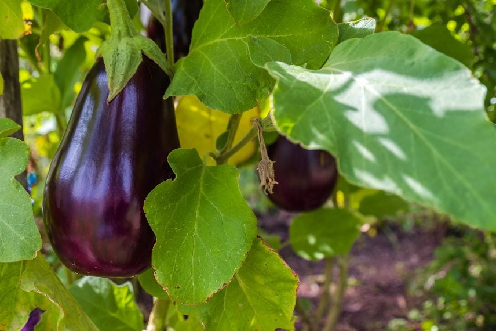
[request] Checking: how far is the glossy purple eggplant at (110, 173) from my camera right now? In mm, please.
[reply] Its depth is about 591 millimeters.
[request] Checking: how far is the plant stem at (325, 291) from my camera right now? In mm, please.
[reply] Its depth is about 1152 millimeters.
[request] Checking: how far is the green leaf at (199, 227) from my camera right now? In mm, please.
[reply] Its depth is about 592 millimeters.
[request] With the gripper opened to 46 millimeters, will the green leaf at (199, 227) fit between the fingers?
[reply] no
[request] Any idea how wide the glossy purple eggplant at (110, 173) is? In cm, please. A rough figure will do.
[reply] Approximately 9 centimeters.
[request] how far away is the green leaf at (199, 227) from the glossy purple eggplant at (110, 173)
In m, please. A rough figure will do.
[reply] About 0.08 meters, straight-line.
